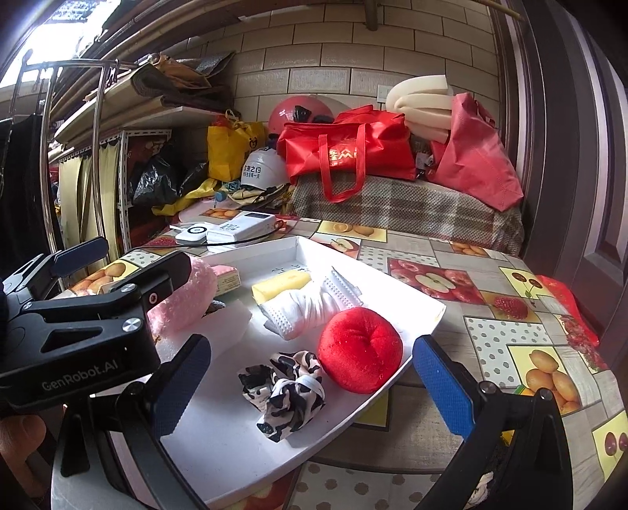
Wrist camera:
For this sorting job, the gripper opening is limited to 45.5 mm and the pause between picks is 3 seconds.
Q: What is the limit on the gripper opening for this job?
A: The gripper opening is limited to 45.5 mm.
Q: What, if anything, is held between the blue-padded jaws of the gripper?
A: Nothing; the jaws are open
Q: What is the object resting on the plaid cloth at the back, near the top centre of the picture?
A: A red bag with handles
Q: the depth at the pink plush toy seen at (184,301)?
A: 15 centimeters
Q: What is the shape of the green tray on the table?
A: The tray on the table is white rather than green, and it is roughly rectangular.
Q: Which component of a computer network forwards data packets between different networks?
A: A router
